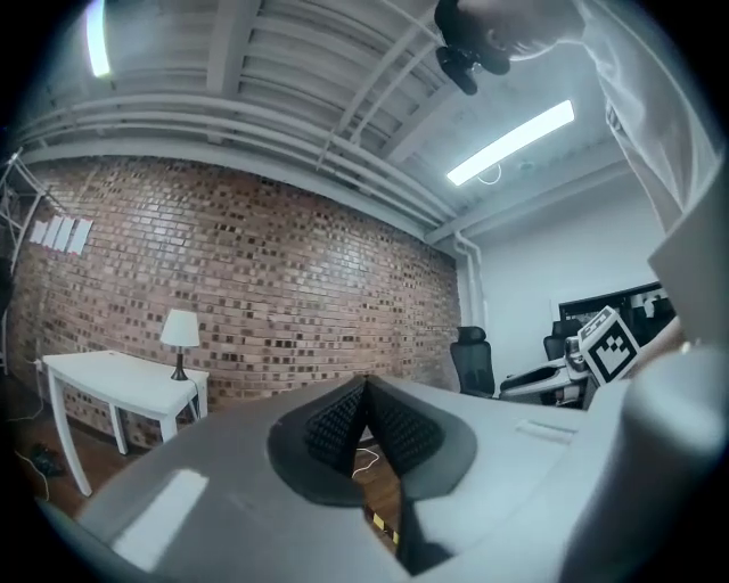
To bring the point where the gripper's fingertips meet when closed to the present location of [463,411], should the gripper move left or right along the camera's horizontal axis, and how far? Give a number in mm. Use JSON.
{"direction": "right", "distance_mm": 36}

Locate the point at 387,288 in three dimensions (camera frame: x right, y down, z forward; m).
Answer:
(0.260, -0.018, 1.778)

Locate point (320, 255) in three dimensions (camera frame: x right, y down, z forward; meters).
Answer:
(-0.363, -0.300, 1.444)

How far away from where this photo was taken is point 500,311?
192.1 centimetres

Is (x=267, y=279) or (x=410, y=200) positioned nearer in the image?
(x=267, y=279)

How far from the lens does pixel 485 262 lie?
2.201m

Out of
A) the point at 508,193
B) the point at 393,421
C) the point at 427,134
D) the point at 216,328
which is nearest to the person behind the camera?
the point at 393,421

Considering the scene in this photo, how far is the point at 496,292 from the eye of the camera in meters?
2.017

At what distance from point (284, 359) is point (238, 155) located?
1862 mm

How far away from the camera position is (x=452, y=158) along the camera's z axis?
5.115 ft

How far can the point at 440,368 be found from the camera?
2002mm

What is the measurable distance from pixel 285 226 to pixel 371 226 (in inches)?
36.55

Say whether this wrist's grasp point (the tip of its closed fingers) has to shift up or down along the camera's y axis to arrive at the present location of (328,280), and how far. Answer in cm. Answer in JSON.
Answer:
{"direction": "up", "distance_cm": 13.6}

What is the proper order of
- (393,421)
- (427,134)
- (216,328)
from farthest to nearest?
1. (427,134)
2. (216,328)
3. (393,421)

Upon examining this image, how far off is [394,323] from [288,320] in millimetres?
1030

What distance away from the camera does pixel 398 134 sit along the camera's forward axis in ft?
4.252

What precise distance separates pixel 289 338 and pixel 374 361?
78.3 centimetres

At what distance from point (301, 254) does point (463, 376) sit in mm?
1728

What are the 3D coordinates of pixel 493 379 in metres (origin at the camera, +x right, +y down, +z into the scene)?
(1.243, 0.851, 1.294)

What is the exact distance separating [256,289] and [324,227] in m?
0.810

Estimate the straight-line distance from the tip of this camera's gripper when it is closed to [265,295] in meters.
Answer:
1.258

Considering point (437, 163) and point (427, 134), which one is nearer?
point (427, 134)

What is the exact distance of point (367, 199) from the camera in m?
1.890

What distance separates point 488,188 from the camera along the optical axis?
1.843 meters

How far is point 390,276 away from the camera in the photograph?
1829mm

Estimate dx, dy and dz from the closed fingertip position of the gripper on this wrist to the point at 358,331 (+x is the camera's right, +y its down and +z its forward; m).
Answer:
(-0.049, 0.314, 1.384)
